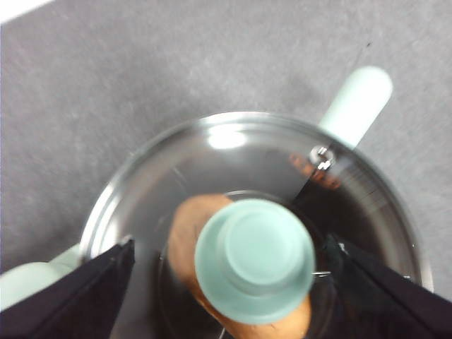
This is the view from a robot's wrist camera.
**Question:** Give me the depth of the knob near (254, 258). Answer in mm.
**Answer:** 112 mm

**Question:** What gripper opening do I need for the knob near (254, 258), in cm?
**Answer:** 4.7 cm

